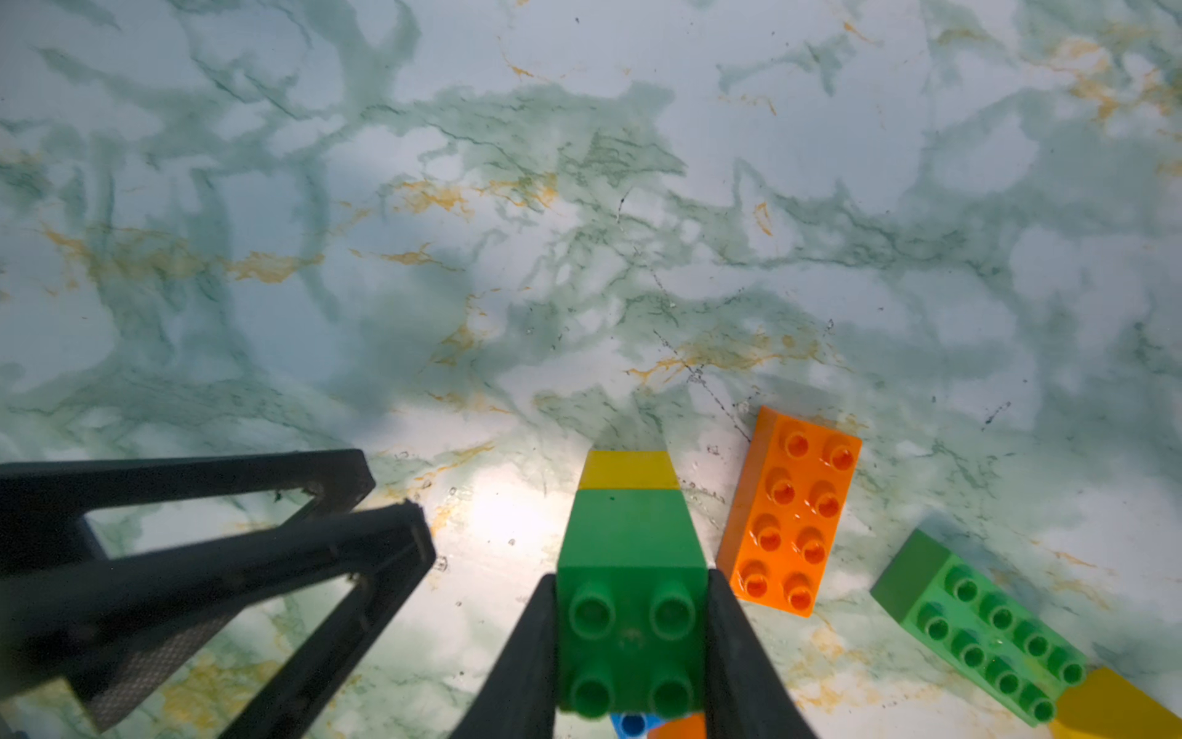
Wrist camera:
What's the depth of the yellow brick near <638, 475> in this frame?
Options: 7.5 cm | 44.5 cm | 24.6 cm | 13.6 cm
13.6 cm
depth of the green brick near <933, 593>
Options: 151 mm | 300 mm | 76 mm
151 mm
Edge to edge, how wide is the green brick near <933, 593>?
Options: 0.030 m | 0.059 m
0.030 m
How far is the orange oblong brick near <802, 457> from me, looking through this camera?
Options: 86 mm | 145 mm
145 mm
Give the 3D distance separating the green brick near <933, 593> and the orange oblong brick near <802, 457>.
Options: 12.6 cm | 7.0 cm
7.0 cm
